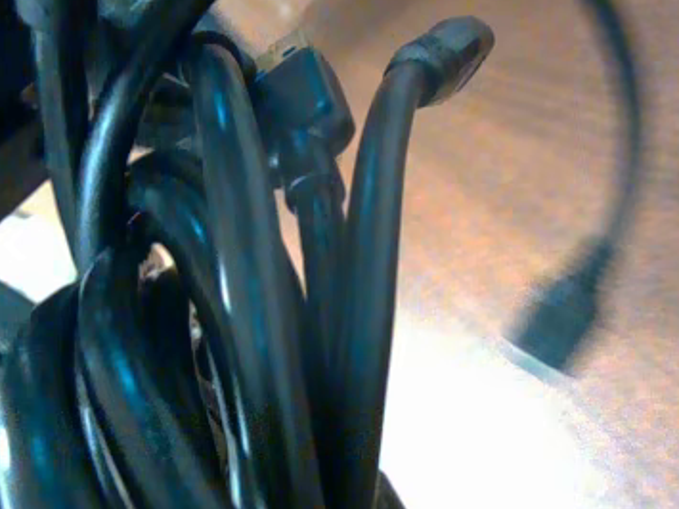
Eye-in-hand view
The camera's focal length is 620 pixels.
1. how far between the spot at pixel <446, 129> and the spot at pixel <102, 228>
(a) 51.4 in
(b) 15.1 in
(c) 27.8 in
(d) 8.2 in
(b)
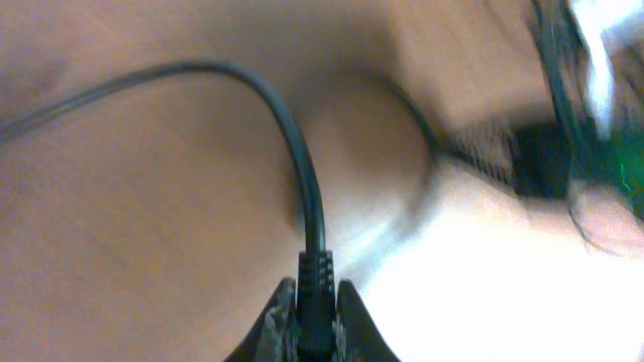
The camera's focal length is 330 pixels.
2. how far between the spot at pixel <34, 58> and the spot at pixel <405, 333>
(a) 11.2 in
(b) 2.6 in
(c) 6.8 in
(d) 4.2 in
(a)
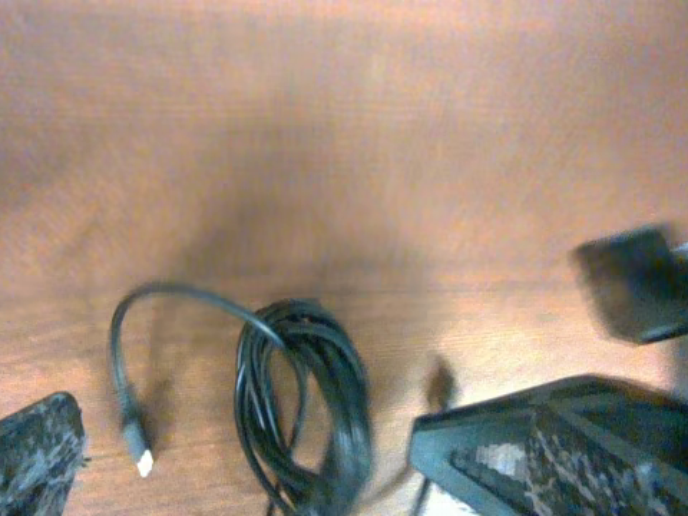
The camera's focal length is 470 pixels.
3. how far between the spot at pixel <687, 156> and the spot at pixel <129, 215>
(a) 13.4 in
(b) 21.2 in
(b)
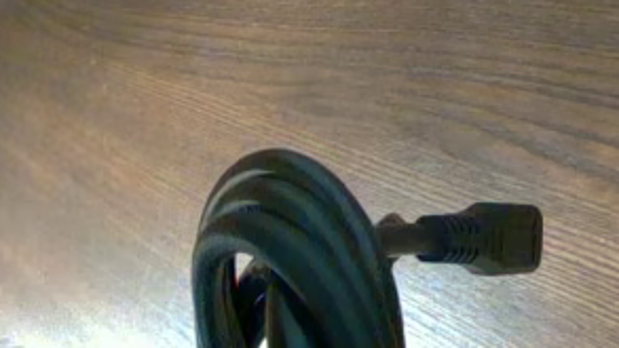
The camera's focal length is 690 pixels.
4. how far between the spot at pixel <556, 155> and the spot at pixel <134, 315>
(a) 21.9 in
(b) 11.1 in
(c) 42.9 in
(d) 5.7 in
(b)
